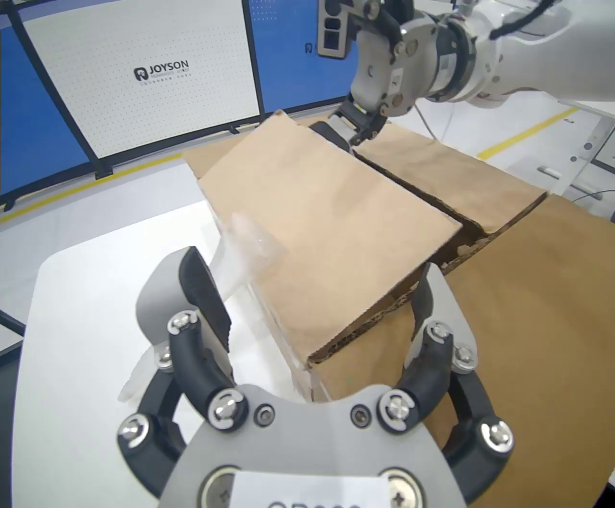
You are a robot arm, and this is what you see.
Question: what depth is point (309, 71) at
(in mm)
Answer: I'd say 2260 millimetres.

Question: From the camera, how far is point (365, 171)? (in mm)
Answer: The depth is 177 millimetres.

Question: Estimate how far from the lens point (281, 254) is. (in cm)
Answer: About 17 centimetres from the camera.

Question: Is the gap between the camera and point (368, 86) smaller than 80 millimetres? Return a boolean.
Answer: False

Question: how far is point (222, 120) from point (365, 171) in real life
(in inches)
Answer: Looks like 97 inches.

